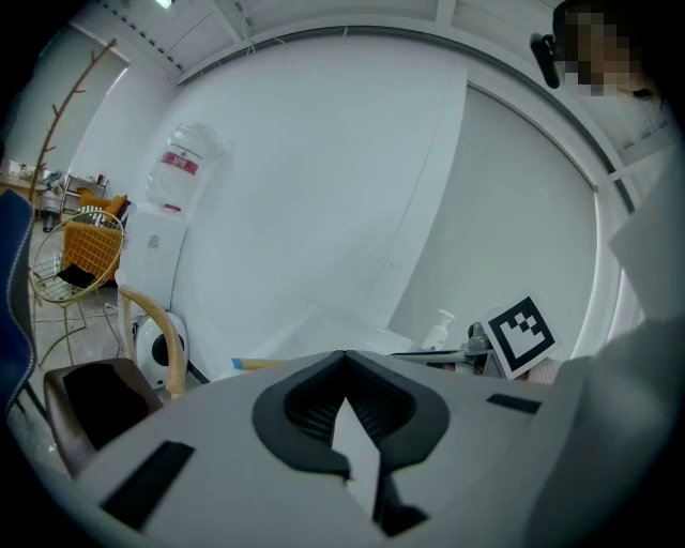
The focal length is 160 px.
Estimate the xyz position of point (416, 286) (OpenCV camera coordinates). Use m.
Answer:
(0.310, 0.052, 0.638)

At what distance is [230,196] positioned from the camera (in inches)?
24.03

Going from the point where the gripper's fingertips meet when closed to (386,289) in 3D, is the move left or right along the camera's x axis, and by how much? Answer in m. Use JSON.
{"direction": "right", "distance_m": 0.133}

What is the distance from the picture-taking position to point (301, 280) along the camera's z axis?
21.66 inches

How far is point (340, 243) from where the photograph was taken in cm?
52.9

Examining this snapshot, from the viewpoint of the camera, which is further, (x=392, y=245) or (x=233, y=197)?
(x=233, y=197)

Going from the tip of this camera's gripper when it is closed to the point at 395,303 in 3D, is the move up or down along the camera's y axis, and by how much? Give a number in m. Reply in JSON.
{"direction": "down", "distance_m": 0.041}

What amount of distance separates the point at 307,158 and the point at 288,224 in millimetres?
279

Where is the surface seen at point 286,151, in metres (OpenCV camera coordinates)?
(-0.238, -0.519, 0.568)

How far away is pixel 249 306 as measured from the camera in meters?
0.585

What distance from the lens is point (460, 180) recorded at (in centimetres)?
60.1

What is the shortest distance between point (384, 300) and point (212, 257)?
756 millimetres

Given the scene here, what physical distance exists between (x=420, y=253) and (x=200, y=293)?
96.2cm

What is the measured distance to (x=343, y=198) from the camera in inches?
20.81

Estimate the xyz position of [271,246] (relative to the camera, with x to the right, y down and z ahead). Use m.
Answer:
(-0.266, -0.102, 0.571)

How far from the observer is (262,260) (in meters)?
0.576

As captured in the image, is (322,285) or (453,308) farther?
(453,308)

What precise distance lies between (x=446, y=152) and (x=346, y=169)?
1.298ft

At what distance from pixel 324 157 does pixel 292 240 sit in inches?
13.54

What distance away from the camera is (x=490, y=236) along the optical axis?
58.4cm

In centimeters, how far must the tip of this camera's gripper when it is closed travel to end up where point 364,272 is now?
41.4

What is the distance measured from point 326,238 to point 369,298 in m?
0.245

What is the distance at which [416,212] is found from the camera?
19.17 inches

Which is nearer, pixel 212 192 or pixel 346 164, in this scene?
pixel 346 164

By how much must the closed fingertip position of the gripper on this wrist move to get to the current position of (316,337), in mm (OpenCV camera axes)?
(-95, 158, 399)
